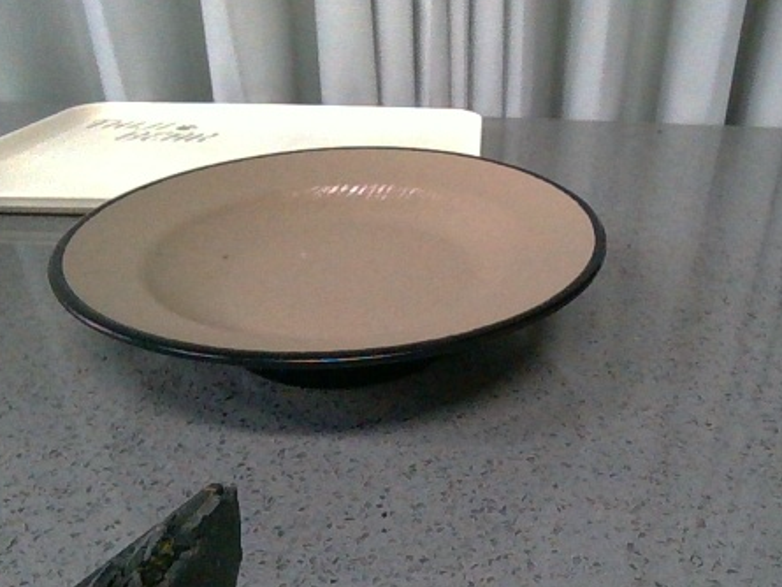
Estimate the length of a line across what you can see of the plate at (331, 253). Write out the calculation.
Physical span ≈ 20.9 cm
Edges: (50, 267), (600, 267)
Span in pixels = 600 − 50 = 550 px
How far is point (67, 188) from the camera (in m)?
0.486
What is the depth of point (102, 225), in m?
0.305
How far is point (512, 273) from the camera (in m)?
0.305
